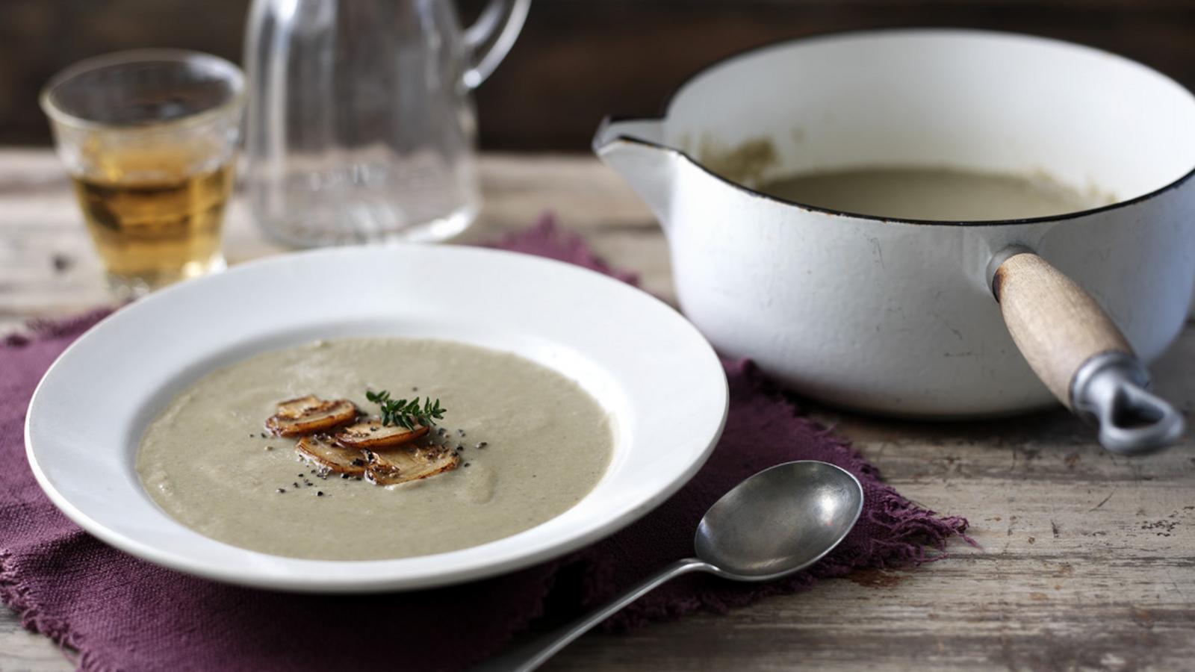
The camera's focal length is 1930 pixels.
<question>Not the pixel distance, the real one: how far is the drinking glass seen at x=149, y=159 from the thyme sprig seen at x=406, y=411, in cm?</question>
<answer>21.5</answer>
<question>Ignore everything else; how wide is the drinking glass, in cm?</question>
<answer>7.0</answer>
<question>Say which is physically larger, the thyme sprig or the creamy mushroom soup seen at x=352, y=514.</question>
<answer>creamy mushroom soup</answer>
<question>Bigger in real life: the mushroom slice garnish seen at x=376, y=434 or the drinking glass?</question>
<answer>drinking glass</answer>
